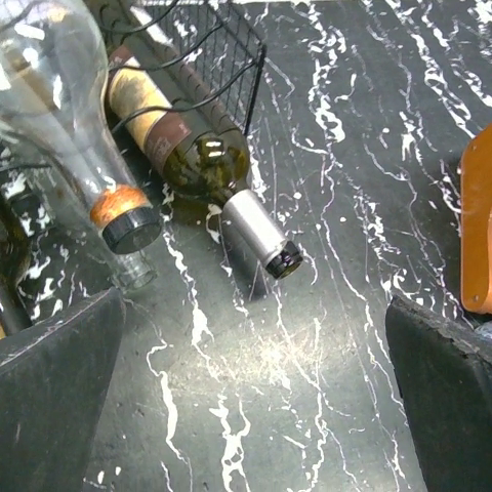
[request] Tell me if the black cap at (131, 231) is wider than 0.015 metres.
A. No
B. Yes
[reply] B.
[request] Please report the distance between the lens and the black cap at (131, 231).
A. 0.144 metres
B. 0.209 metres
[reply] B.
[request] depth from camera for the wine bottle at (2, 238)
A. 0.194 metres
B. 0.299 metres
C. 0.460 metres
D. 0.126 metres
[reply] B.
